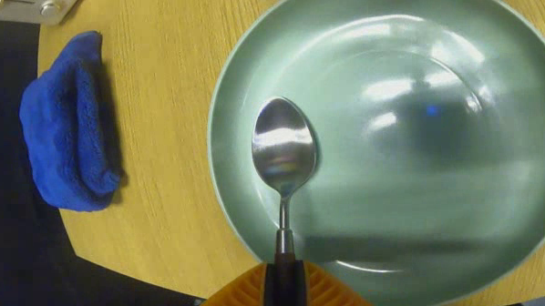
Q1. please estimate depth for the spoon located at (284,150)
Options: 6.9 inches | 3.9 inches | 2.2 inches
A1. 6.9 inches

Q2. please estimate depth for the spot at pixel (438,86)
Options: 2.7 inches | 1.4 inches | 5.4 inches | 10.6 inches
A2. 5.4 inches

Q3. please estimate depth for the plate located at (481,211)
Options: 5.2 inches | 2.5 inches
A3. 5.2 inches

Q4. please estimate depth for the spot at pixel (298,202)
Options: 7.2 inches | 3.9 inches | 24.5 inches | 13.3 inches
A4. 7.2 inches

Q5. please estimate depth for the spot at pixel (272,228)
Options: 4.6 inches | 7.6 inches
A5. 7.6 inches

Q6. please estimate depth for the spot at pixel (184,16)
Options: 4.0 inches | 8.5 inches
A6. 8.5 inches

